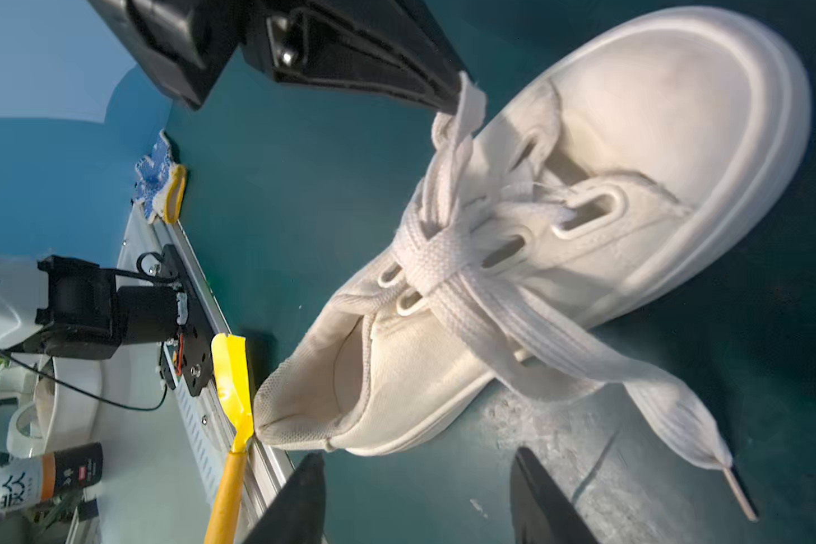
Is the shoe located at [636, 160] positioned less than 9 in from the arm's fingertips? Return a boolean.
true
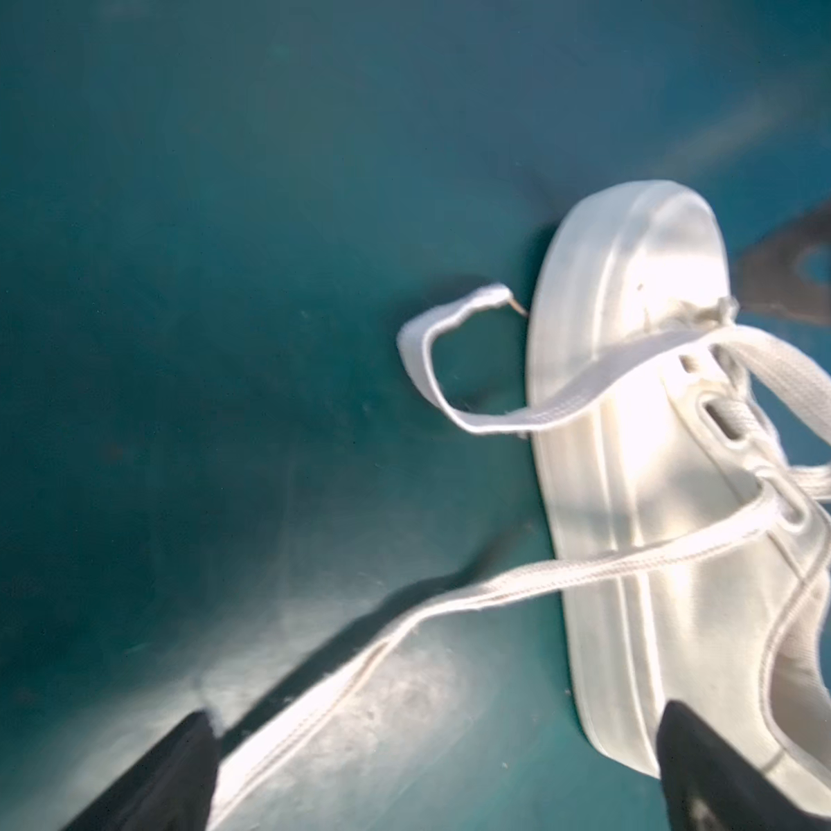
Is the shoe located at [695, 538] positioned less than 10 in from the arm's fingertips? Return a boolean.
true
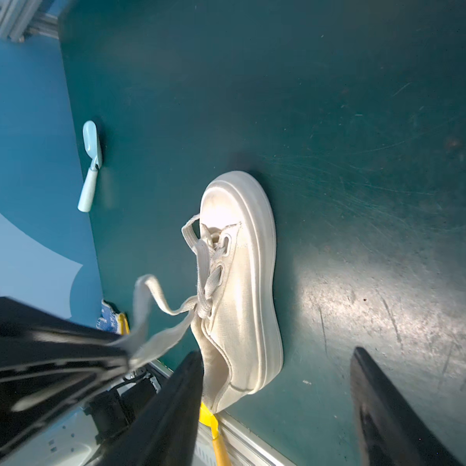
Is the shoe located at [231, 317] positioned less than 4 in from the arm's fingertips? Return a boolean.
false
